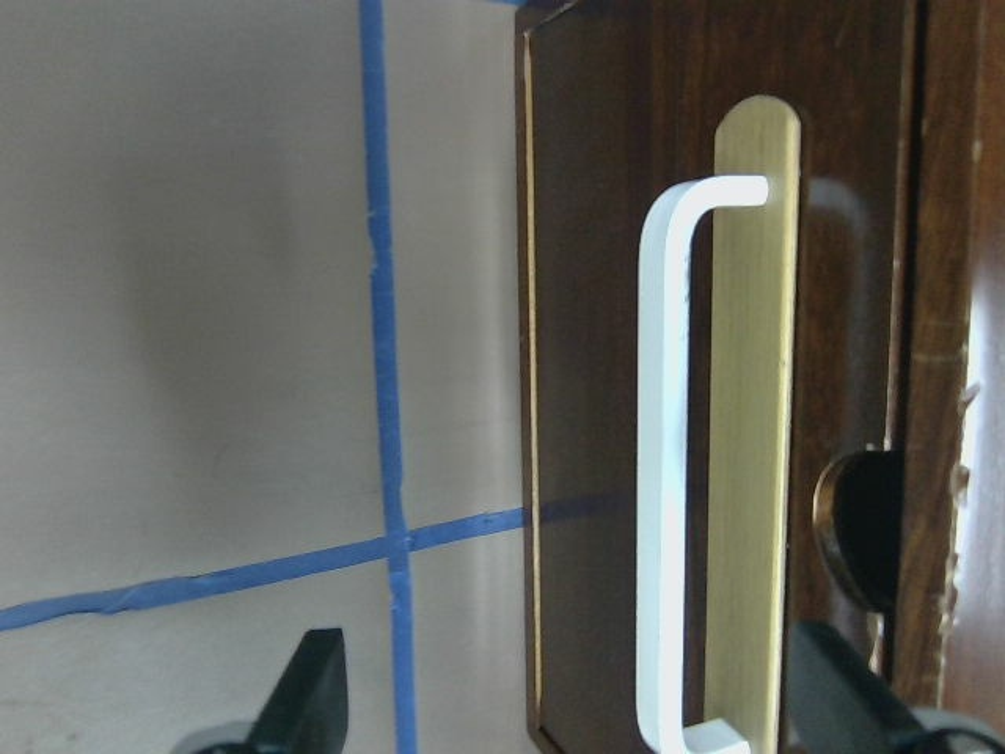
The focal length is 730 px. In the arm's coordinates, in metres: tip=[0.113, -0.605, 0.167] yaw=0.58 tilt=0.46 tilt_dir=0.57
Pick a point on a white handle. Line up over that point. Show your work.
White handle: at (668, 473)
Spot straight below the gripper: (360, 472)
Error right in the picture ~ 0.042 m
Error up in the picture ~ 0.029 m
Picture right, in the arm's axes = (cos(yaw), sin(yaw)) = (cos(0.58), sin(0.58)) = (0.836, 0.548)
Picture up, in the arm's axes = (-sin(yaw), cos(yaw)) = (-0.548, 0.836)
Move = error right * picture right + error up * picture up = 0.042 * (0.836, 0.548) + 0.029 * (-0.548, 0.836) = (0.019, 0.047) m
Goal = tip + move = (0.113, -0.605) + (0.019, 0.047) = (0.132, -0.558) m
Length of the move = sqrt(0.019**2 + 0.047**2) = 0.051 m
Lined up before the move (within 0.02 m)? 0.051 >= 0.02, so no
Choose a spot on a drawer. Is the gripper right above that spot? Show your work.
Drawer: at (589, 395)
Spot straight below the gripper: (360, 472)
Error right in the picture ~ 0.079 m
Error up in the picture ~ 0.035 m
Picture right, in the arm's axes = (cos(yaw), sin(yaw)) = (cos(0.58), sin(0.58)) = (0.836, 0.548)
Picture up, in the arm's axes = (-sin(yaw), cos(yaw)) = (-0.548, 0.836)
Move = error right * picture right + error up * picture up = 0.079 * (0.836, 0.548) + 0.035 * (-0.548, 0.836) = (0.047, 0.073) m
Goal = tip + move = (0.113, -0.605) + (0.047, 0.073) = (0.160, -0.532) m
Length of the move = sqrt(0.047**2 + 0.073**2) = 0.087 m
Lined up (within 0.02 m)? 0.087 >= 0.02, so no
